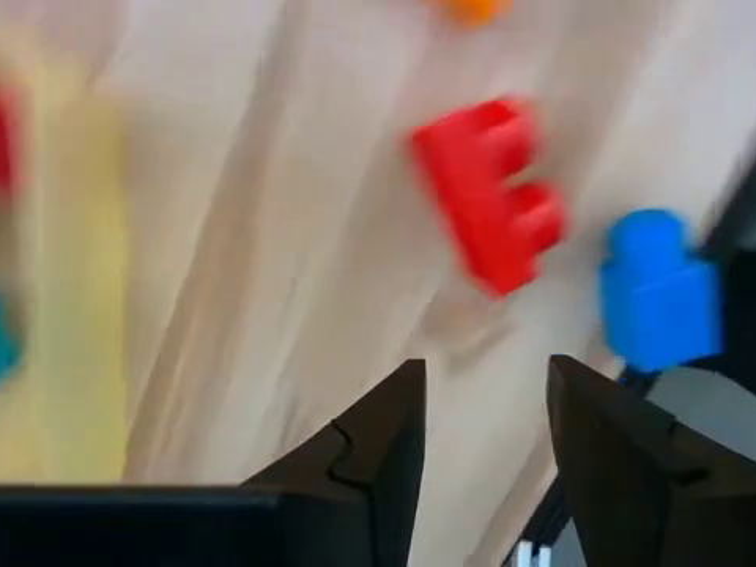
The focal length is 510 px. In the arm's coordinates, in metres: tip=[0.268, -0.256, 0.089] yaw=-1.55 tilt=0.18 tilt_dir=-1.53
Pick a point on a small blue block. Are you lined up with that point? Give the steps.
Small blue block: at (655, 282)
Spot straight below the gripper: (422, 251)
Error right in the picture ≈ 0.082 m
Error up in the picture ≈ -0.008 m
Picture right, in the arm's axes = (cos(yaw), sin(yaw)) = (cos(-1.55), sin(-1.55)) = (0.021, -1.000)
Picture up, in the arm's axes = (-sin(yaw), cos(yaw)) = (1.000, 0.021)
Move = error right · picture right + error up · picture up = 0.082 · (0.021, -1.000) + (-0.008) · (1.000, 0.021) = (-0.006, -0.082) m
Goal = tip + move = (0.268, -0.256) + (-0.006, -0.082) = (0.262, -0.338) m
Distance to move = √((-0.006)² + (-0.082)²) = 0.082 m
Lined up (within 0.02 m)? 0.082 ≥ 0.02, so no
